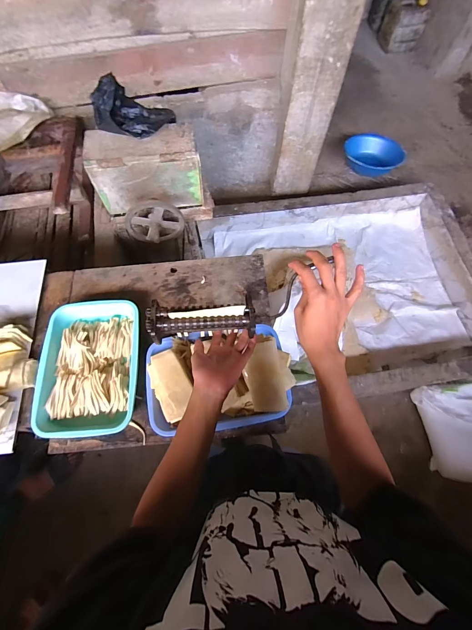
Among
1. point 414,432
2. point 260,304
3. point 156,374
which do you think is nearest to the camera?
point 156,374

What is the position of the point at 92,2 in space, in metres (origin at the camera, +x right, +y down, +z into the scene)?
(-0.566, -1.227, 1.174)

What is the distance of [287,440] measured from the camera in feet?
4.74

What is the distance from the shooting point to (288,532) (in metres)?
0.35

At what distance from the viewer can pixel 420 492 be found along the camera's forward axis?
1366mm

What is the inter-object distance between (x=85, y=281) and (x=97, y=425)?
386mm

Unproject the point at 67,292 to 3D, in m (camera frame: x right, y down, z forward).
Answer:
(-0.458, -0.061, 0.810)

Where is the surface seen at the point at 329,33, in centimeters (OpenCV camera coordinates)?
(38.1, -114.4, 121.1)

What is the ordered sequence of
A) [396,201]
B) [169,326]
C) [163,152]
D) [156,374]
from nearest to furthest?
[169,326], [156,374], [163,152], [396,201]

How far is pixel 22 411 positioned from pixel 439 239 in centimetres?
211.2

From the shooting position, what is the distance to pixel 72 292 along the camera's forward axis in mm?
807

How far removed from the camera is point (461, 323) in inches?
65.37

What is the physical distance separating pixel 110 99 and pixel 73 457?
141.2 centimetres

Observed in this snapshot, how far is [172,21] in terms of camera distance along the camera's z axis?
127.1cm

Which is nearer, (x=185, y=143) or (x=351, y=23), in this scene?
(x=185, y=143)

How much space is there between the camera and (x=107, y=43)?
50.95 inches

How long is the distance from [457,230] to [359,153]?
0.96m

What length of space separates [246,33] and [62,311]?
59.17 inches

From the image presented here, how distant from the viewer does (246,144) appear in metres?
1.78

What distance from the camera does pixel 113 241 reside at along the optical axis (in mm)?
1150

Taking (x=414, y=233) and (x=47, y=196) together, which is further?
(x=414, y=233)

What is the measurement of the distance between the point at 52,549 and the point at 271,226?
1.99 meters

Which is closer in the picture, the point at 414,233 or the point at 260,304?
the point at 260,304
